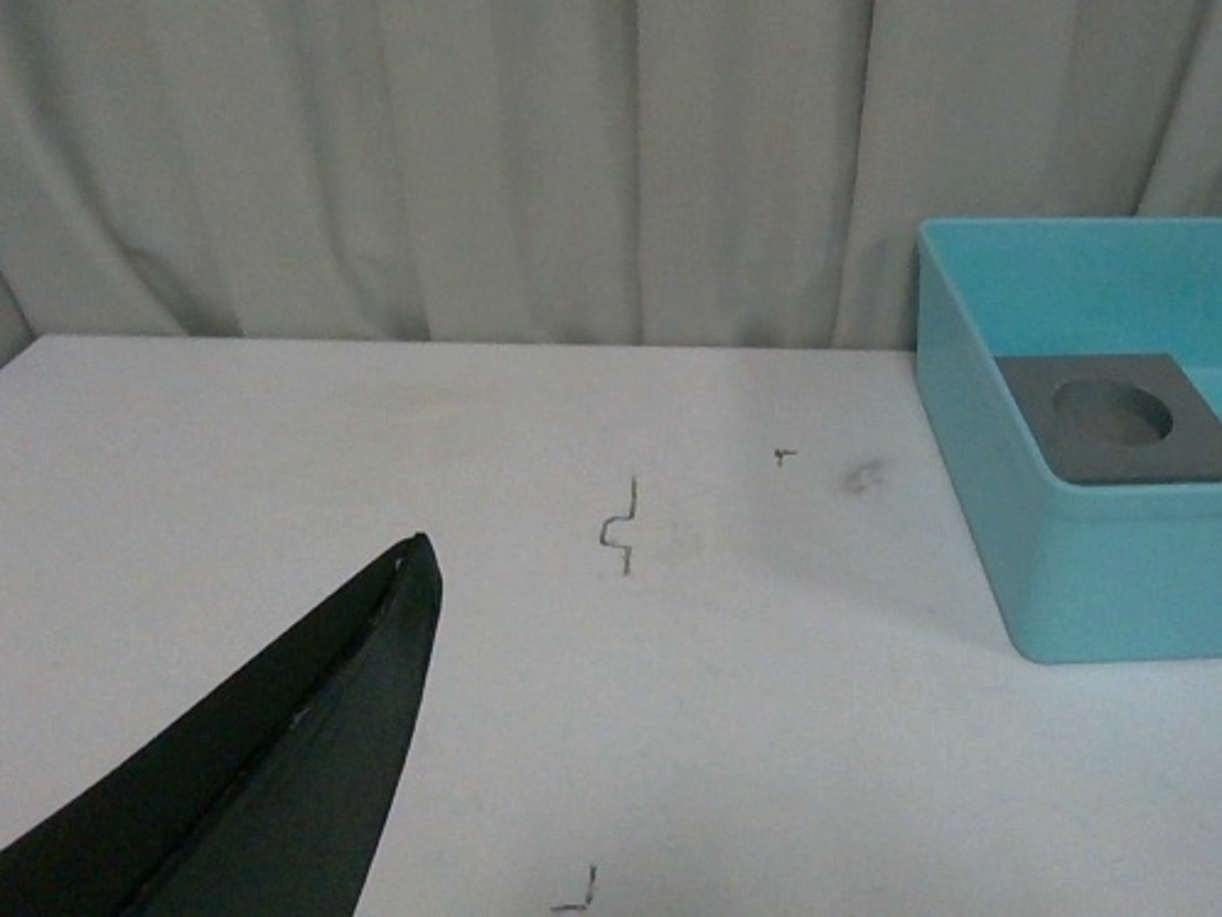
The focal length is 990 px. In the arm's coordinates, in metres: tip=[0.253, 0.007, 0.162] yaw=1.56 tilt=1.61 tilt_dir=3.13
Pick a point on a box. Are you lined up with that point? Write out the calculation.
Box: at (1124, 561)
Spot straight below the gripper: below the picture
Gap right in the picture ≈ 0.148 m
Gap up in the picture ≈ 0.209 m
Picture right, in the arm's axes = (cos(yaw), sin(yaw)) = (cos(1.56), sin(1.56)) = (0.011, 1.000)
Picture up, in the arm's axes = (-sin(yaw), cos(yaw)) = (-1.000, 0.011)
Move = gap right × picture right + gap up × picture up = 0.148 × (0.011, 1.000) + 0.209 × (-1.000, 0.011) = (-0.207, 0.150) m
New position = tip + move = (0.253, 0.007) + (-0.207, 0.150) = (0.046, 0.157) m
Distance to move = √((-0.207)² + 0.150²) = 0.256 m
Lined up (within 0.02 m)? 0.256 ≥ 0.02, so no
